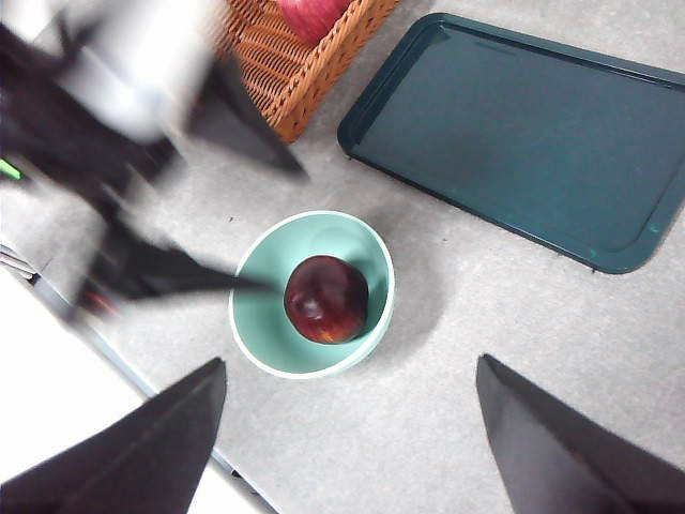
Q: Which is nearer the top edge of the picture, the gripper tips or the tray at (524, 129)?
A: The tray at (524, 129) is closer to the top edge than the gripper tips.
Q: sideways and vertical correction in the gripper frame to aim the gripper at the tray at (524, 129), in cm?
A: To line the gripper up with the tray at (524, 129) in its own frame, it should move 13.6 centimeters to the right and 2.7 centimeters up.
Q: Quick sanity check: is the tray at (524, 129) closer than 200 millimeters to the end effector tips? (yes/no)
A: no
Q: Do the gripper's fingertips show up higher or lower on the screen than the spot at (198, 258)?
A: In the image, the gripper's fingertips appear lower than the spot at (198, 258).
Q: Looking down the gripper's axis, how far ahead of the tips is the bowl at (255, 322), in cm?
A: The bowl at (255, 322): 19.1 centimeters.
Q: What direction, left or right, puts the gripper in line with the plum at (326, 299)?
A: Left.
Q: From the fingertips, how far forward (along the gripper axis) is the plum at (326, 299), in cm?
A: 17.1 centimeters along the approach axis.
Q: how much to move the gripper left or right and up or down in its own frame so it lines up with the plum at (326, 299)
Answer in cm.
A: The gripper should go 1.6 centimeters to the left and 6.5 centimeters down.
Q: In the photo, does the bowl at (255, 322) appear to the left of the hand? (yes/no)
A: yes
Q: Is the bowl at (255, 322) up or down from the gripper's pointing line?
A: The gripper should go down.
